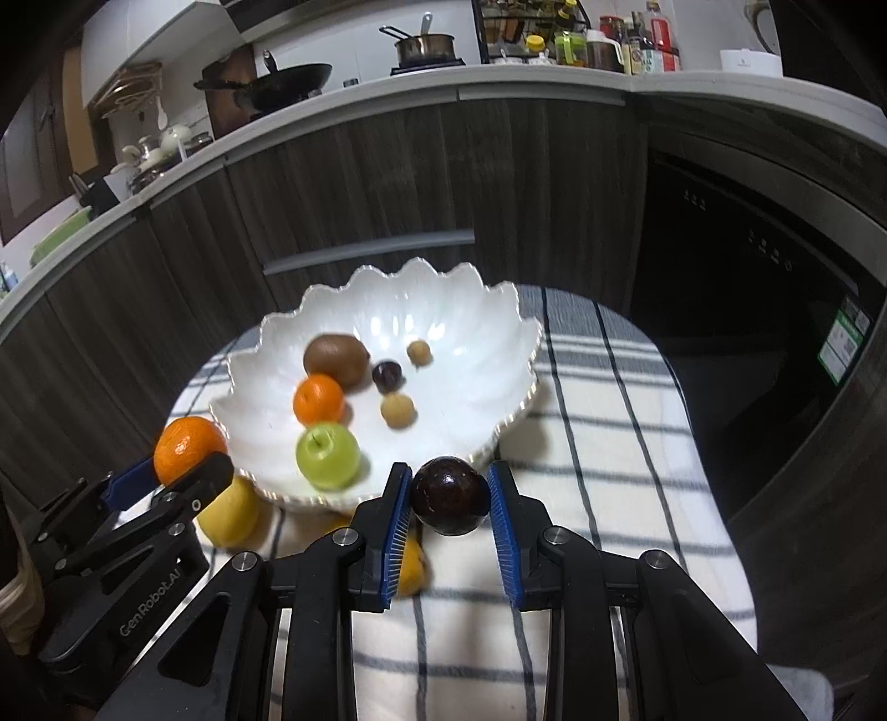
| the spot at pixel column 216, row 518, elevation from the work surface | 5 cm |
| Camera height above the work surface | 22 cm |
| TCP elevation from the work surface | 11 cm |
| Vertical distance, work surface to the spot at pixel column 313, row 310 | 5 cm |
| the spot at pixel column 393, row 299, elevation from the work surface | 4 cm |
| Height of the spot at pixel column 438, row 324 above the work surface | 2 cm |
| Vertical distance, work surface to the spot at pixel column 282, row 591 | 15 cm |
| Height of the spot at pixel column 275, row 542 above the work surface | 0 cm |
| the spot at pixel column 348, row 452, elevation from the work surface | 4 cm |
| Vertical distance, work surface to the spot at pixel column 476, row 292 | 6 cm |
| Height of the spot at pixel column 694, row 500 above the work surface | 0 cm |
